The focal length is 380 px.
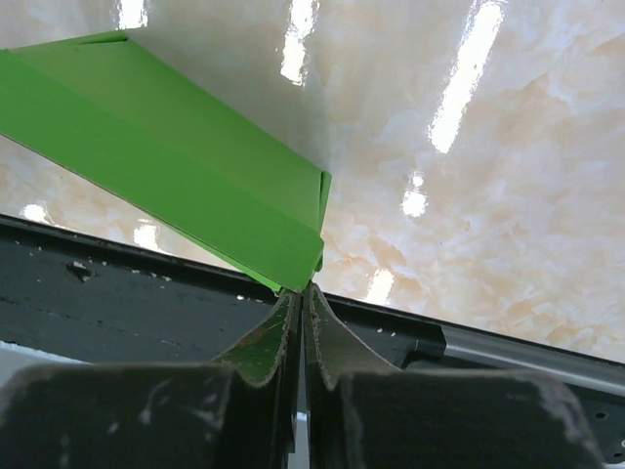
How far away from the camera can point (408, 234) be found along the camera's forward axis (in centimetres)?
23.0

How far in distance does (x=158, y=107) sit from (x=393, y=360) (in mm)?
233

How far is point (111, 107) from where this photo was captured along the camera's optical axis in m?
0.131

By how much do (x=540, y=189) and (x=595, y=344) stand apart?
0.135 meters

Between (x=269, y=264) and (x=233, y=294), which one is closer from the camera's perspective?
(x=269, y=264)

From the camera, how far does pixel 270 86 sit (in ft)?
0.632

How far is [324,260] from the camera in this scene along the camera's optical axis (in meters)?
0.248

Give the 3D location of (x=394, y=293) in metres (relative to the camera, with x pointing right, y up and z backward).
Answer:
(0.055, -0.037, -0.257)

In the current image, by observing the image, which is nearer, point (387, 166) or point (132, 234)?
point (387, 166)

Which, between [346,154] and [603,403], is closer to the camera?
[346,154]

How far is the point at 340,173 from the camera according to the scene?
21.4cm

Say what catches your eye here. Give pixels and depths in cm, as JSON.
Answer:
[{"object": "box", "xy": [166, 166], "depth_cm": 13.2}]

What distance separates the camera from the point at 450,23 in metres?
0.168

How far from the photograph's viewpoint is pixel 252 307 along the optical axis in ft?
0.906

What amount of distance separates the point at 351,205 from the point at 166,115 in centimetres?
11.3

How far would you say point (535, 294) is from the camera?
24.3cm

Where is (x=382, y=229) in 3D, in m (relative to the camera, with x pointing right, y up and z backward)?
(0.042, 0.005, -0.230)

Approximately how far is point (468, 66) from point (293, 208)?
4.26 inches
